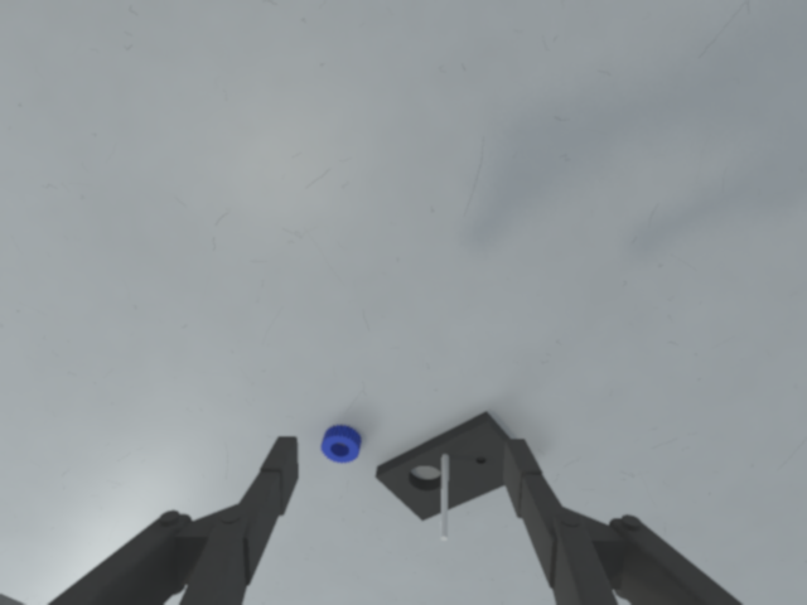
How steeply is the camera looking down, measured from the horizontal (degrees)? 61
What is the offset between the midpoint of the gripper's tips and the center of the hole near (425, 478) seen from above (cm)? 16.0
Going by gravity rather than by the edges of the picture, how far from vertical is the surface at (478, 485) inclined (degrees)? 90
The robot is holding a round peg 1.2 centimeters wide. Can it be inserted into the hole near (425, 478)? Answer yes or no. Yes
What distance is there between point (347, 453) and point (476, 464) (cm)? 9.4
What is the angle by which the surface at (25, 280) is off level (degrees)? 0
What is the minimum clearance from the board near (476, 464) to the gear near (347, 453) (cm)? 2.2
